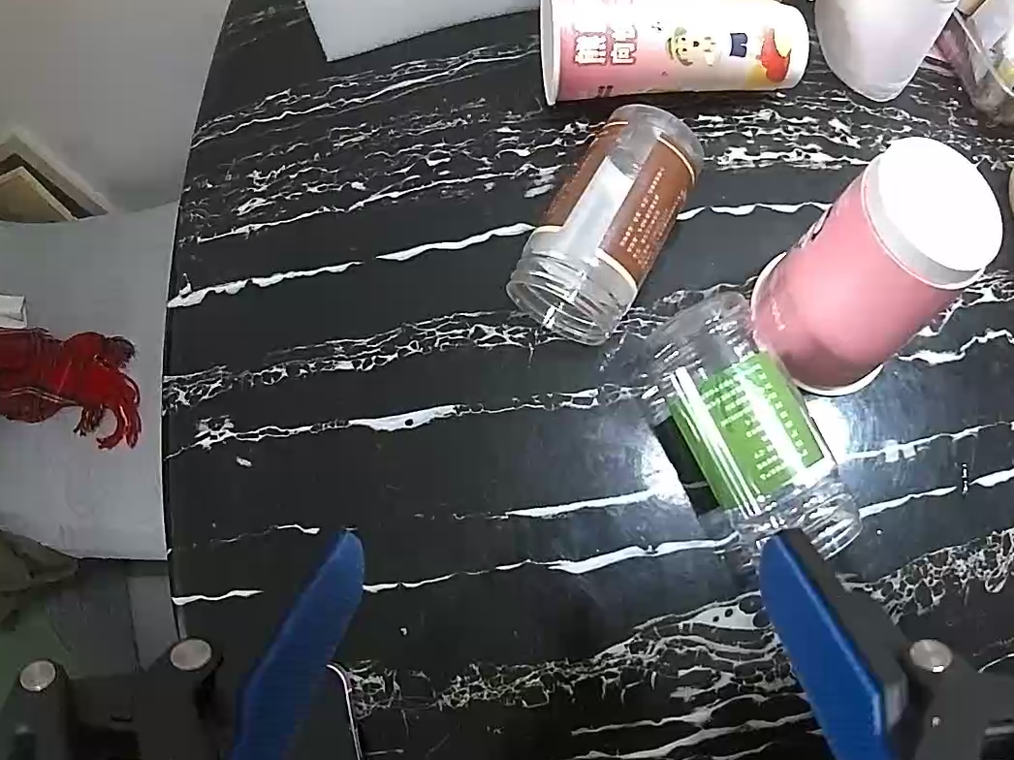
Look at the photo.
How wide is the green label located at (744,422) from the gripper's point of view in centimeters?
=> approx. 5.5 cm
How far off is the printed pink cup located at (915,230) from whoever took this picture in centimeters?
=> approx. 18.5 cm
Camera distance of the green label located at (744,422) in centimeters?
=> approx. 24.7 cm
